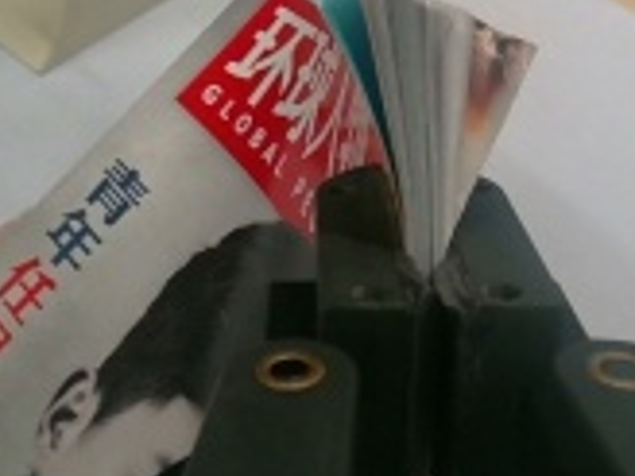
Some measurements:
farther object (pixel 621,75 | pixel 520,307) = Pixel 621,75.
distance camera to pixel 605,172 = 37.4 cm.
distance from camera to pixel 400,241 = 9.1 cm.
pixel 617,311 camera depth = 32.9 cm.
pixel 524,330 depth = 7.8 cm.
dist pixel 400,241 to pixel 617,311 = 26.3 cm.
